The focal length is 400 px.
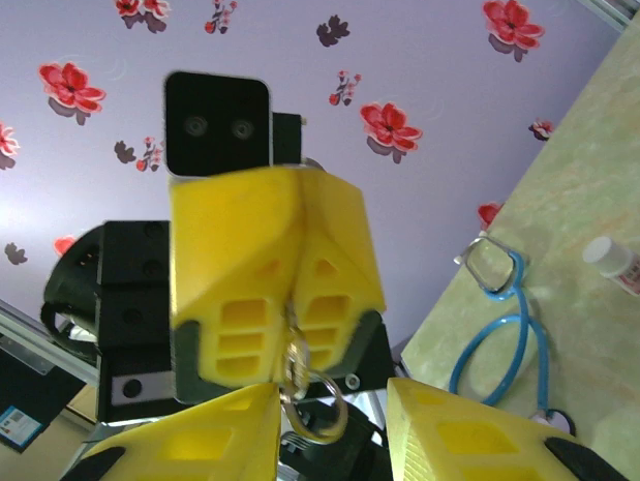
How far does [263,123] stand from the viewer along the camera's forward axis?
166 mm

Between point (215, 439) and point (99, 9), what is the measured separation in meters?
0.818

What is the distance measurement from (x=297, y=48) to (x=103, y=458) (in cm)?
72.4

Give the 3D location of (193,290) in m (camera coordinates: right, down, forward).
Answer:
(-0.025, 0.010, 0.080)

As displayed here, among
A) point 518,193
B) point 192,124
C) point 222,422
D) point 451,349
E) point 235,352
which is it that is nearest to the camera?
point 222,422

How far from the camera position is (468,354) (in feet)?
1.591

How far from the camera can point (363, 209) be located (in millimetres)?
100

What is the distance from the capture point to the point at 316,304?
9.4 centimetres

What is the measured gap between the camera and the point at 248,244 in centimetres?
7.7

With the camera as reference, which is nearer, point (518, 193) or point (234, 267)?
point (234, 267)

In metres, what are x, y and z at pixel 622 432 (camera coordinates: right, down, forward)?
(0.207, 0.131, 0.269)

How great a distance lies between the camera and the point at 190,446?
0.073 m

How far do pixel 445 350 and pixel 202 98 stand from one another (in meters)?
0.491

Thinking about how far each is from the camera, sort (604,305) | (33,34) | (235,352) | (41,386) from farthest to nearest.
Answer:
(41,386)
(33,34)
(604,305)
(235,352)

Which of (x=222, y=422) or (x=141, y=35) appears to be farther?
(x=141, y=35)

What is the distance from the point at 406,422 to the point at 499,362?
41.2cm

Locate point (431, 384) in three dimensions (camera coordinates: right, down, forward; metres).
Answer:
(0.148, 0.190, 0.529)

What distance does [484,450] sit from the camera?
70 mm

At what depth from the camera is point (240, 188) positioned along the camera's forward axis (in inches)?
3.23

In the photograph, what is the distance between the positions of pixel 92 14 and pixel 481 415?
0.840m

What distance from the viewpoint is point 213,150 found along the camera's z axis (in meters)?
0.160

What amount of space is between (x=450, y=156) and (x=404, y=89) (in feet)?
0.467

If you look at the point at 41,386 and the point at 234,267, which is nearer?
the point at 234,267
